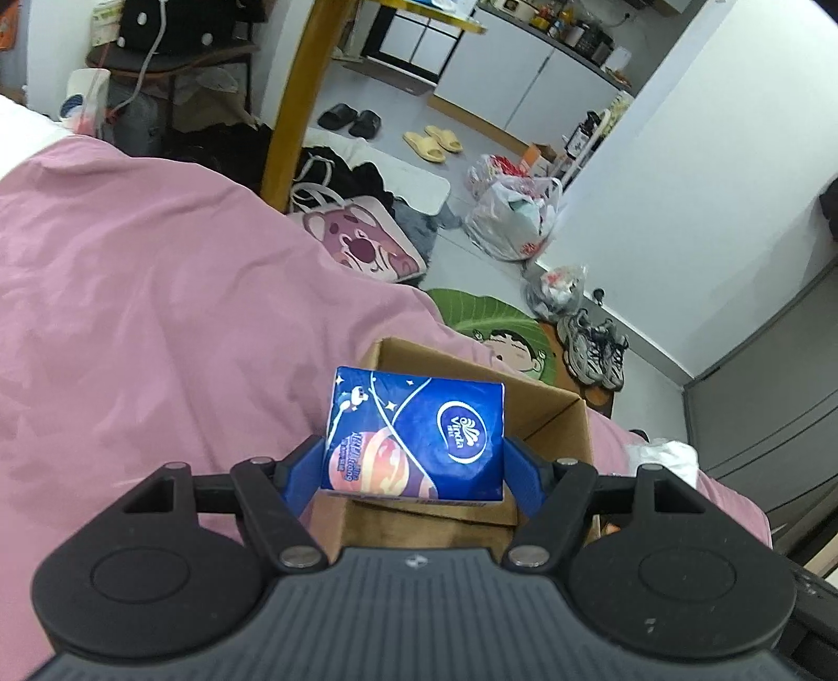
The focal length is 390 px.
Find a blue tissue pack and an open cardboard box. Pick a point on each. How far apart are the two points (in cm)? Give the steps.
Blue tissue pack: pixel (414, 435), depth ≈ 13.5 cm
Open cardboard box: pixel (555, 419), depth ≈ 27.5 cm
Gap in the image plane ≈ 10.8 cm
Depth gap = 27.5 − 13.5 = 14.0 cm
Straight-line distance = √(gap in the image plane² + depth gap²) = √(10.8² + 14.0²) = 17.7 cm
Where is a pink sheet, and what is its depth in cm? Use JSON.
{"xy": [157, 294], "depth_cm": 26.9}
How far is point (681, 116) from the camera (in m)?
0.766
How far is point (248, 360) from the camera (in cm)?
27.7
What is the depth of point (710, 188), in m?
0.869
